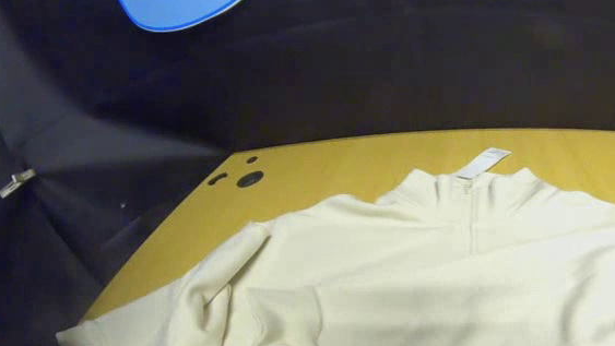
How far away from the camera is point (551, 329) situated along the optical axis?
20.6cm

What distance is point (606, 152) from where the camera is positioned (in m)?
0.430

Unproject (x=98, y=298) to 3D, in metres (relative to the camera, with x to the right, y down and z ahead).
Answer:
(-0.402, 0.230, 0.533)

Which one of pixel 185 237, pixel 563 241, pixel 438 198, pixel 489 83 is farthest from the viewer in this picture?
pixel 185 237

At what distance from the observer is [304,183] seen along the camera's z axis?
640 mm

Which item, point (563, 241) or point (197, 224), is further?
point (197, 224)

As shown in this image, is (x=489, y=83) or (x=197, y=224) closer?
(x=489, y=83)

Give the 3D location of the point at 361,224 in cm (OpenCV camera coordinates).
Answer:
(6.7, 7.3, 43.7)

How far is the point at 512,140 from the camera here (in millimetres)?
544

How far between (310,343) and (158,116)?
66.9 cm

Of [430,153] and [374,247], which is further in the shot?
[430,153]

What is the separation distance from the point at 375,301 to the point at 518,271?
0.146 metres

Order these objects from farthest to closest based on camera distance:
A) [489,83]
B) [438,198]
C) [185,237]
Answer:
[185,237] > [489,83] > [438,198]

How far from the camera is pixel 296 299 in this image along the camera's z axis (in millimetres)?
339

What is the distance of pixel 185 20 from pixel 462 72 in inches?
19.22

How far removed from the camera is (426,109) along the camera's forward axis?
1.986 ft

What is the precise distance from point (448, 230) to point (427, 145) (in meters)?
0.285

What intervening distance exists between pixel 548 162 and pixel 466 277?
0.304 m

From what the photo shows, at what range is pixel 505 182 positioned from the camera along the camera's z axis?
412 mm

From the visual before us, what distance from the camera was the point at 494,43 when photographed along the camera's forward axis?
0.461 meters

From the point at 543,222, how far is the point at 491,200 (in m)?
0.079

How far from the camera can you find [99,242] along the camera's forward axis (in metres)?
0.772

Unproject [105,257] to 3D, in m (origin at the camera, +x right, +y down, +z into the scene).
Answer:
(-0.532, 0.207, 0.780)
